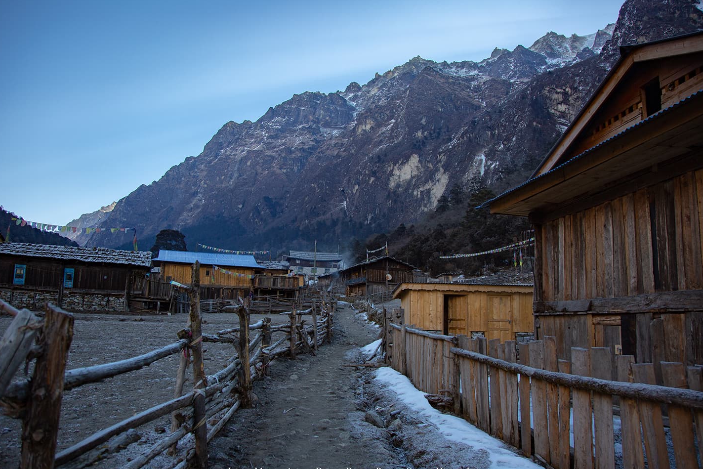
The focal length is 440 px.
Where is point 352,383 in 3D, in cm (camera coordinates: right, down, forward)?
(4, 364, 1065)

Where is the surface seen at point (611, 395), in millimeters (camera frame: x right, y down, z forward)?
(2188, 1355, 3674)

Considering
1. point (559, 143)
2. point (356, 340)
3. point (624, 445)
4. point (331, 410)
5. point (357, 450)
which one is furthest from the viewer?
point (356, 340)

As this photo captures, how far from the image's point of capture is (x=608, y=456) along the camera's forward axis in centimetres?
367

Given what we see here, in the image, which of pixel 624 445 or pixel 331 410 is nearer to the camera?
pixel 624 445

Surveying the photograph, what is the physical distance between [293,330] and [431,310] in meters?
5.90

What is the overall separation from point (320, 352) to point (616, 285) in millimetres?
10698

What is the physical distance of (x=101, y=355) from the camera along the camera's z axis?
36.6ft

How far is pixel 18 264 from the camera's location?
27919 mm

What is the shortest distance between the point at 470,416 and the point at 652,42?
23.5 ft

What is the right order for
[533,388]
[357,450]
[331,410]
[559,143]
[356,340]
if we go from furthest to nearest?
[356,340], [559,143], [331,410], [357,450], [533,388]

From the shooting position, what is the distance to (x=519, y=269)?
1419 inches

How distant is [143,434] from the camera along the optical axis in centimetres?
539

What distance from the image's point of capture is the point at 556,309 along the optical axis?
345 inches

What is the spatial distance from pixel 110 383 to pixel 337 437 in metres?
4.77

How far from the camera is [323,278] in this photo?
7719 cm

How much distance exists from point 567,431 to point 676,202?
4.25 metres

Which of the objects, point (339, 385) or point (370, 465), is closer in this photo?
point (370, 465)

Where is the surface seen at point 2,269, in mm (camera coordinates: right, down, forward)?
(-22255, 2243, 27632)

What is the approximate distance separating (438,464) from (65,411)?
17.1ft

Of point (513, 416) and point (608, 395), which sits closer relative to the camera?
point (608, 395)

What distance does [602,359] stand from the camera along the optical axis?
152 inches

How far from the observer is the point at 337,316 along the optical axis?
3409 centimetres
